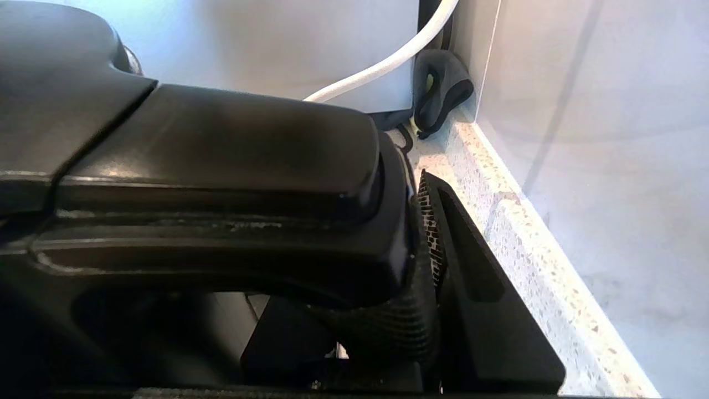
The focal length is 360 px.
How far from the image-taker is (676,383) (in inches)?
5.28

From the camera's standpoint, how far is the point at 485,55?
10.45 inches

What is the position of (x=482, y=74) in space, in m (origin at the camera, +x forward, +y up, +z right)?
(0.279, 0.099, 0.099)

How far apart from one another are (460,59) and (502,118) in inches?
3.48

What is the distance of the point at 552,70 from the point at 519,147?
0.06 metres

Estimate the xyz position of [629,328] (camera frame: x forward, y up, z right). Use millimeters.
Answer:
(155, -56, 120)

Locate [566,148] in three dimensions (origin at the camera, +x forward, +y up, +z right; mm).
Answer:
(185, 27, 110)

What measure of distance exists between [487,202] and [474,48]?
12.2 centimetres

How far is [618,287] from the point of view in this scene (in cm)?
15.8

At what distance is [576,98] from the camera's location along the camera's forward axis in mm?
172

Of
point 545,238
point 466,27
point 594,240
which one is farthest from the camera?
point 466,27

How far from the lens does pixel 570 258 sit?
193mm

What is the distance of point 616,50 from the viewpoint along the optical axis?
14.5 cm

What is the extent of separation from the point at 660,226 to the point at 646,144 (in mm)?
32

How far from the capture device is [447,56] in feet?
1.00

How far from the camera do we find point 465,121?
31.4cm

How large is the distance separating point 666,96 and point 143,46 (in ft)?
1.05

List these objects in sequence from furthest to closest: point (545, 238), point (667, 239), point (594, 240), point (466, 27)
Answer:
point (466, 27) → point (545, 238) → point (594, 240) → point (667, 239)

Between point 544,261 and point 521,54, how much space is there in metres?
0.12

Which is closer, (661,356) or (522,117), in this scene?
(661,356)

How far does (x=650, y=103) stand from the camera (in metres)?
0.13

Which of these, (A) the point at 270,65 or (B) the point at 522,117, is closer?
(B) the point at 522,117

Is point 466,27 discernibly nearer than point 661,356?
No
